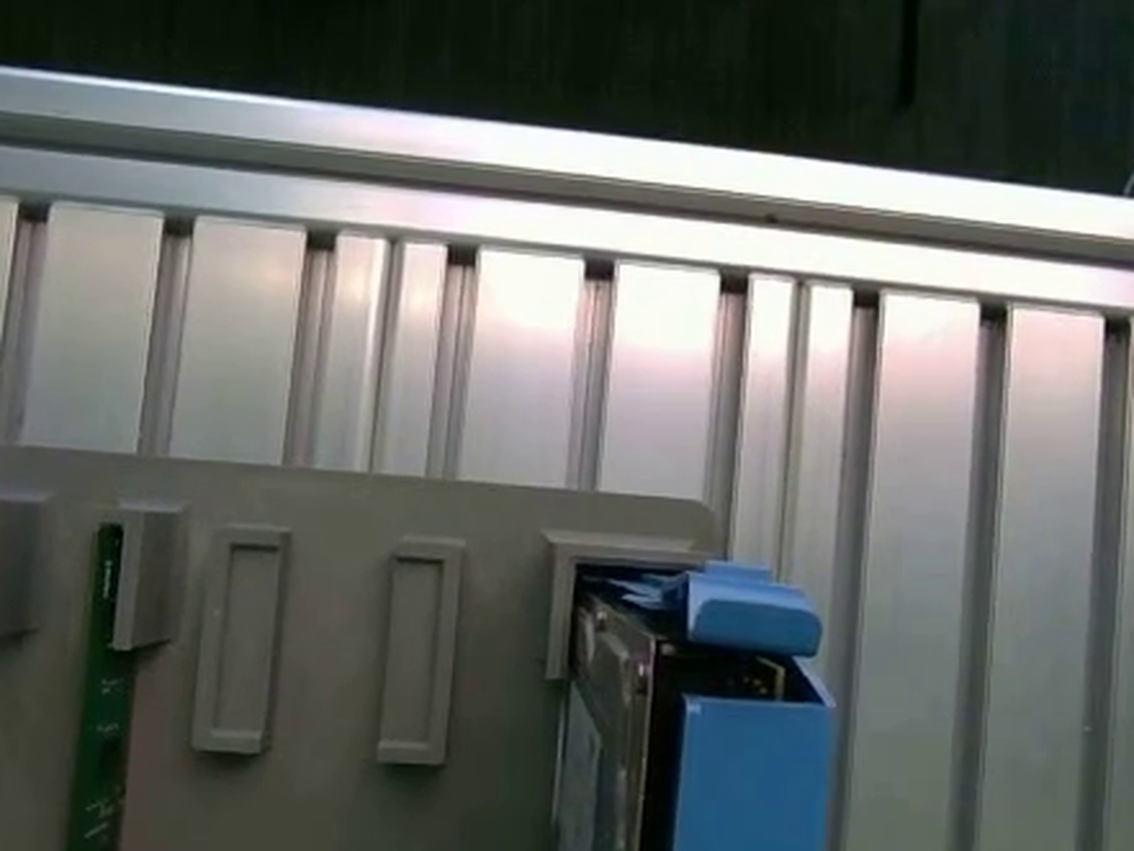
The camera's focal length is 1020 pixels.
| the grey holder block seen at (423,618) longest visible dimension (cm) | 5.8 |
| estimated depth of the grey holder block seen at (423,618) (cm) | 26.9 |
| the grey holder block seen at (423,618) grip opening (cm) | 1.8 |
